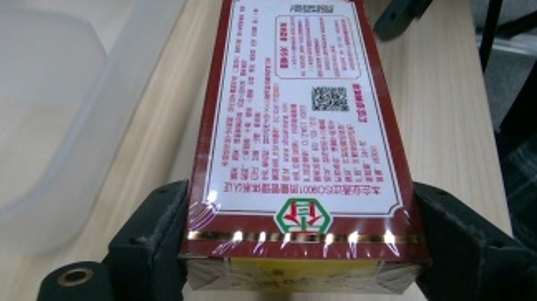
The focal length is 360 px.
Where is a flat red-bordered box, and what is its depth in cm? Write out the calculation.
Location: (299, 119)
Edge pixels: (197, 139), (401, 145)
Apparent size = √((401 - 197)² + (145 - 139)²) = 204 px
Physical size ≈ 5.0 cm
Distance from the camera = focal length · physical size / apparent size = 360 · 5.0 / 204 = 8.8 cm
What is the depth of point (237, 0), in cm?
13.7
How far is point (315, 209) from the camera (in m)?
0.08
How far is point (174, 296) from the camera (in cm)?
7.5
